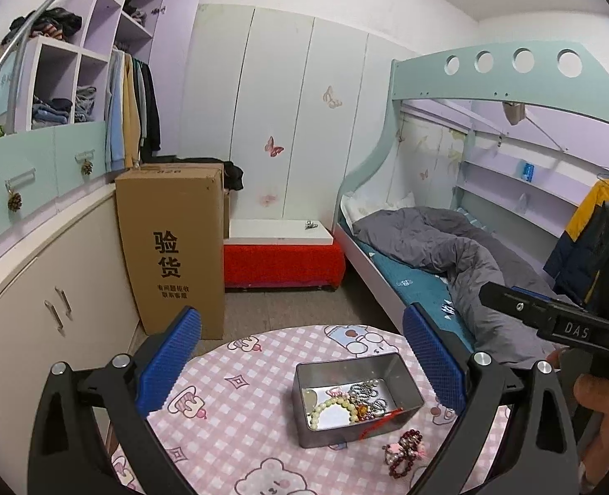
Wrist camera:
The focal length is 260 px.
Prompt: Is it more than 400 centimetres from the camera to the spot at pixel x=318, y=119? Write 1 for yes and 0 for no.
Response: 0

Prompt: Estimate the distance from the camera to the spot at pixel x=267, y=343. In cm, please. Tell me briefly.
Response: The camera is 39 centimetres from the spot at pixel x=267, y=343.

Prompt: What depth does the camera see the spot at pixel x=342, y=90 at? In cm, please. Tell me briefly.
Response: Depth: 145 centimetres.

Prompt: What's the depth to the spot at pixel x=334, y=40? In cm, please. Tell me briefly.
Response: About 127 centimetres from the camera.

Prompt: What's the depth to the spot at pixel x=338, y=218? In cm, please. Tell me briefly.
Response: It's about 179 centimetres away.

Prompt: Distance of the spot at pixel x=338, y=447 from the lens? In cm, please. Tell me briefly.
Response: Roughly 24 centimetres from the viewpoint.

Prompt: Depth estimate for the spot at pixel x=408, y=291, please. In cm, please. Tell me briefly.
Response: Somewhere near 108 centimetres.

